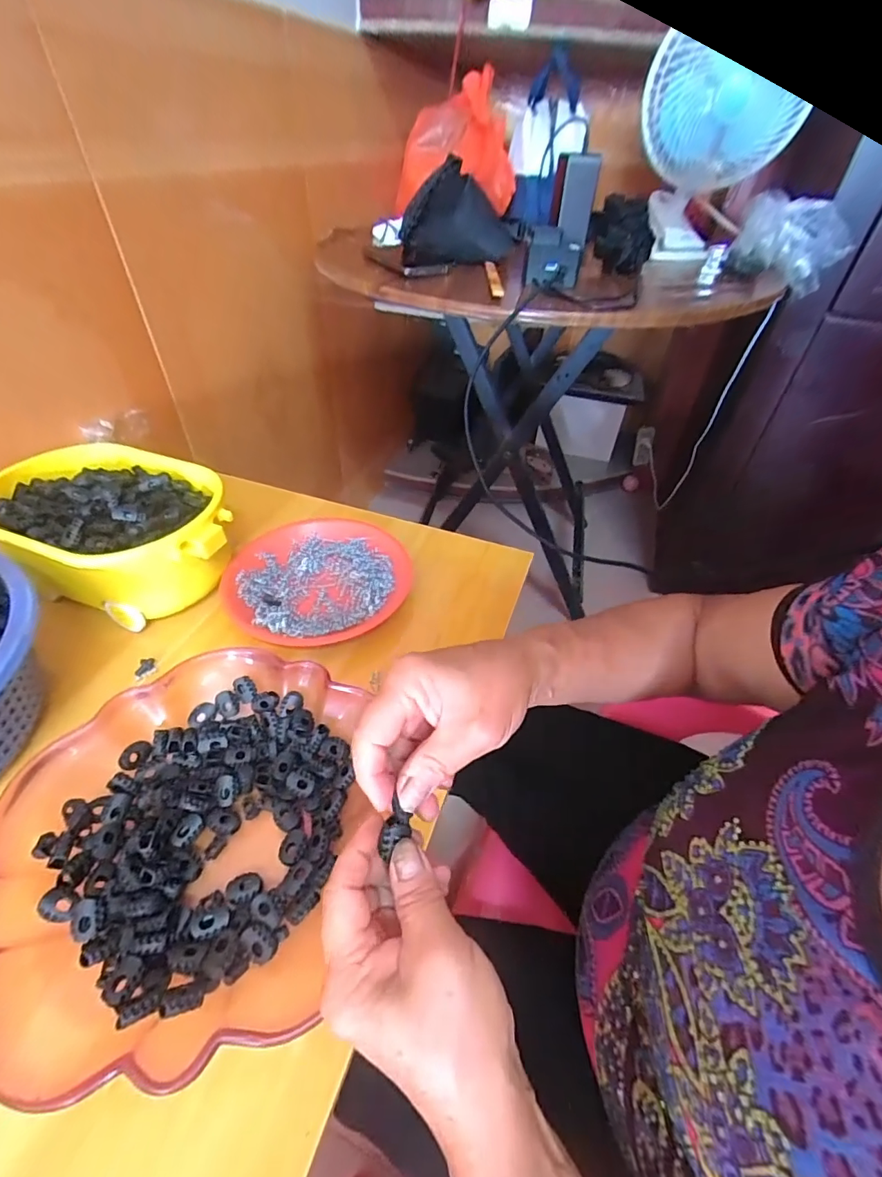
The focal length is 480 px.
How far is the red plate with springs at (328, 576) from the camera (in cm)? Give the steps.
Endpoints: (221, 583), (413, 583)
Actual size ≈ 21.3 cm
Size in pixels = 413 - 221 = 192 px
Distance from the camera = focal length × actual size / size in pixels = 480 × 21.3 / 192 = 53.2 cm
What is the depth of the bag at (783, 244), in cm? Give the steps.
Endpoints: (747, 206), (853, 251)
Actual size ≈ 16.2 cm
Size in pixels = √((853 - 747)² + (251 - 206)²) = 115 px
Distance from the camera = focal length × actual size / size in pixels = 480 × 16.2 / 115 = 67.6 cm
